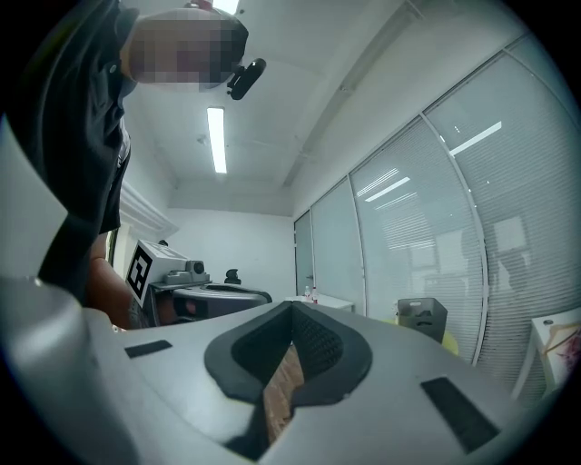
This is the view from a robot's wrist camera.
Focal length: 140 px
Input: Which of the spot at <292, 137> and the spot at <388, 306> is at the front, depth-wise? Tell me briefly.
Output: the spot at <388, 306>
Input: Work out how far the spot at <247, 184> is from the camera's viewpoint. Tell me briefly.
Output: Approximately 338 centimeters.
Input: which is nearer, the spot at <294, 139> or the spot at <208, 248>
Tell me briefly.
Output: The spot at <294, 139>, I think.
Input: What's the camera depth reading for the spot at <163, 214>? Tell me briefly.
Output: Approximately 247 centimeters.
